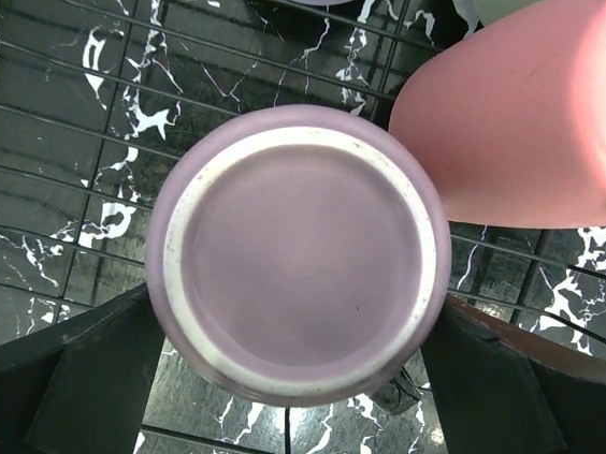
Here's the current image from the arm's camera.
<question>Counting pixel columns from the left edge, does the salmon pink cup at (521, 113) sit in a lower-numbered column than the dusty mauve cup at (298, 254)?</question>
<answer>no</answer>
<question>Which half of the picture would contain the salmon pink cup at (521, 113), right or left, after a flip that keeps the top and bottom edges where they are?</question>
<answer>left</answer>
